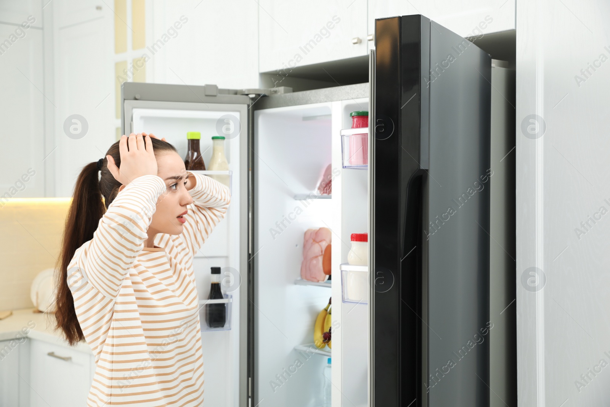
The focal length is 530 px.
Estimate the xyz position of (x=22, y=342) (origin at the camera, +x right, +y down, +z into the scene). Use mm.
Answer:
(-1218, 599, 2281)

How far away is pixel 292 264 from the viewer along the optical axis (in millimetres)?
1816

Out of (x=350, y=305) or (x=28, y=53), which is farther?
(x=28, y=53)

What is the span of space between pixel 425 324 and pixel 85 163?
6.29 ft

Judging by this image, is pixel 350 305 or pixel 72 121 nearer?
pixel 350 305

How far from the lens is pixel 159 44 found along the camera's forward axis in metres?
1.93

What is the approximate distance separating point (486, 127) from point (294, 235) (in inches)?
34.3

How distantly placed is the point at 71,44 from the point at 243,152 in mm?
1271

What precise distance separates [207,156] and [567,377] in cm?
116

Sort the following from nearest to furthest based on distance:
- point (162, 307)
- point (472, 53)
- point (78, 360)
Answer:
point (472, 53)
point (162, 307)
point (78, 360)

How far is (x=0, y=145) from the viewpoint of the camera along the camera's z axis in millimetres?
2301

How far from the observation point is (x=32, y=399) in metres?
2.33

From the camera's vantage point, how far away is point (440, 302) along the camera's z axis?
851 mm

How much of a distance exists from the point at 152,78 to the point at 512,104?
1.31 m

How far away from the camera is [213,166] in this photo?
1614 mm

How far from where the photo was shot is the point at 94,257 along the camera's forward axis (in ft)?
3.56

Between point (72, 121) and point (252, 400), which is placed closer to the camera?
point (252, 400)

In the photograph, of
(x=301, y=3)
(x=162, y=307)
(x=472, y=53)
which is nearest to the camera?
(x=472, y=53)

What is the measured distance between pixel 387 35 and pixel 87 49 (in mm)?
1921

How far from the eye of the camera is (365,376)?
1.53 meters

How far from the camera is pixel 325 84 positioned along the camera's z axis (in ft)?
6.18

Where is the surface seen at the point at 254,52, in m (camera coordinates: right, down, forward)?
(-0.16, -0.49, 1.70)

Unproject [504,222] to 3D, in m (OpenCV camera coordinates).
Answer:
(0.45, 0.04, 1.20)
